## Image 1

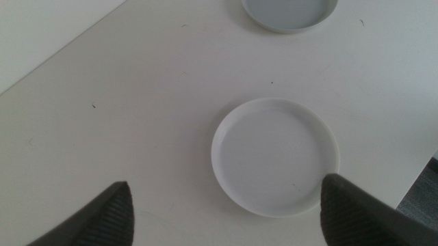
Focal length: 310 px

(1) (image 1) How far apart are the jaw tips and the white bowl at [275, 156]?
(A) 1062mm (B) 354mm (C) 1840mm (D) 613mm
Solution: (B)
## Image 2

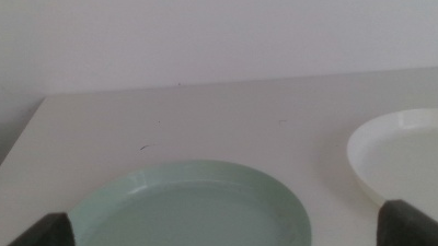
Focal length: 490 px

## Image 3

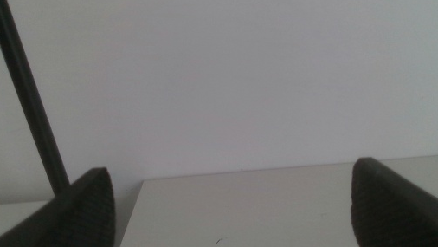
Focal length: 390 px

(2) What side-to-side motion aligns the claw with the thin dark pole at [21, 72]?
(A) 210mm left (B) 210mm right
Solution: (A)
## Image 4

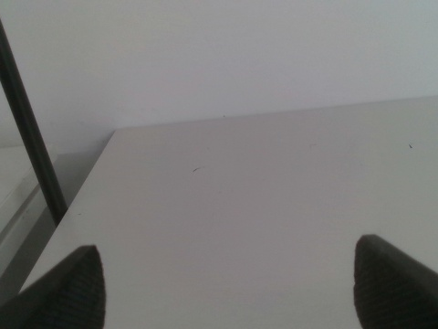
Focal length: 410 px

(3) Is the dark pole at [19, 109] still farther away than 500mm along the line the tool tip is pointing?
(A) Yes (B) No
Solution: (B)
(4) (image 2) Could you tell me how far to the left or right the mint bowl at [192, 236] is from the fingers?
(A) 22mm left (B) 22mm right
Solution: (A)
